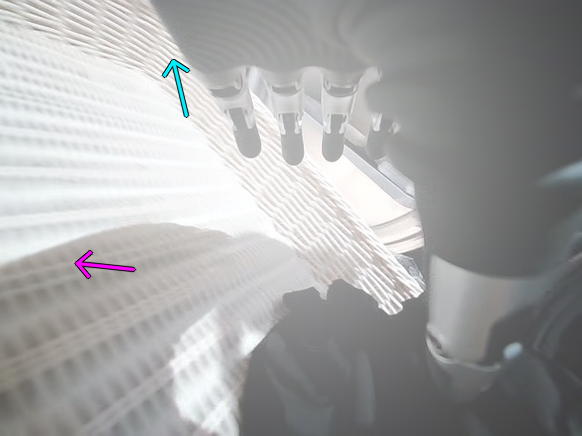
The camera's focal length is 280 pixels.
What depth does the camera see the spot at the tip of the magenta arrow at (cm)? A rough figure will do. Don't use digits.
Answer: eleven centimetres
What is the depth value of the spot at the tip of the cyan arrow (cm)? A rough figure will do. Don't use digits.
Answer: twenty-eight centimetres
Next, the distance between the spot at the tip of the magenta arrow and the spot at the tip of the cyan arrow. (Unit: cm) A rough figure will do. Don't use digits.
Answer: twenty-five centimetres
